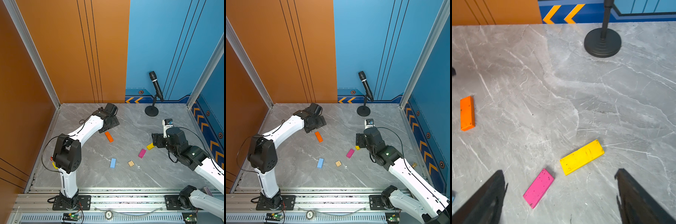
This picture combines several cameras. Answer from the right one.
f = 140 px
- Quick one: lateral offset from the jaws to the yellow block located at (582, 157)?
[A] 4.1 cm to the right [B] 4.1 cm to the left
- [A]
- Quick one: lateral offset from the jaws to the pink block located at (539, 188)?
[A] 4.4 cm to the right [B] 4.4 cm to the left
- [B]
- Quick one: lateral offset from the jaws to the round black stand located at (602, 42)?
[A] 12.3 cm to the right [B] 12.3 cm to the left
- [A]
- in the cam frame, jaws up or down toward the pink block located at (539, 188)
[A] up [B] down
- [B]
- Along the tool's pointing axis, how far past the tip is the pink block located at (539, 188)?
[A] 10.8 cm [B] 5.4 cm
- [A]
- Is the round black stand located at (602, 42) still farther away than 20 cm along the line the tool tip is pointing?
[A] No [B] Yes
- [B]
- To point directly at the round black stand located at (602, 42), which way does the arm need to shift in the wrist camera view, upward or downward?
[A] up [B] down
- [A]
